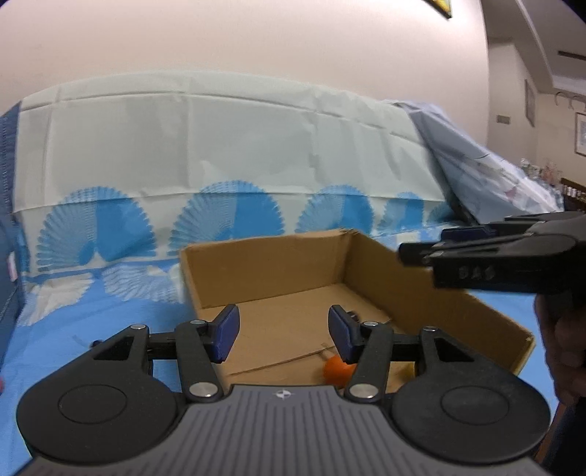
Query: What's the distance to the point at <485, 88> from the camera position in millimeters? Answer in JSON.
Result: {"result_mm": 1332}
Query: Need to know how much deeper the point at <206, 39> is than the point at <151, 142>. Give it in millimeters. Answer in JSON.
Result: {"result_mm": 101}
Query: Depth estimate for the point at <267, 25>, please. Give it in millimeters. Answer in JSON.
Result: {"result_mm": 636}
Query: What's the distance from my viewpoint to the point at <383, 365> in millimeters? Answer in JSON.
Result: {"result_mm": 70}
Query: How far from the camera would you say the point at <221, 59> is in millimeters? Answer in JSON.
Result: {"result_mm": 619}
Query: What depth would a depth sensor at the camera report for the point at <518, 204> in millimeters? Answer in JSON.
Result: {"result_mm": 681}
